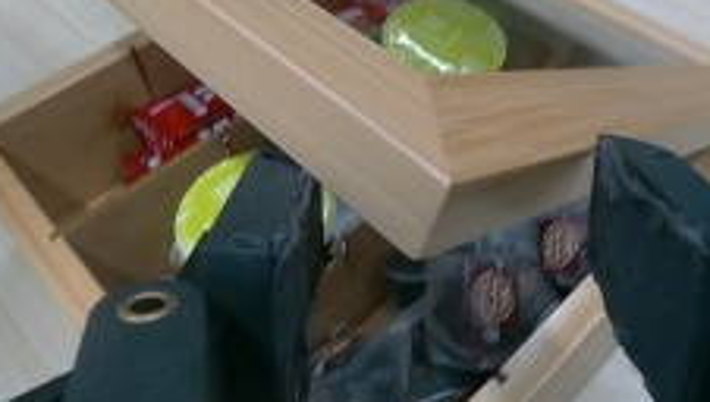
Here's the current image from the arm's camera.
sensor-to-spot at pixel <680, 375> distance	72 mm
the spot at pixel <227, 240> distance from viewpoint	72 mm
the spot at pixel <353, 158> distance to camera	83 mm
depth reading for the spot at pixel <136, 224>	261 mm
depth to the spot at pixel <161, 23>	107 mm
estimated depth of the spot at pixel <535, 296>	226 mm
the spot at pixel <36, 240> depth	242 mm
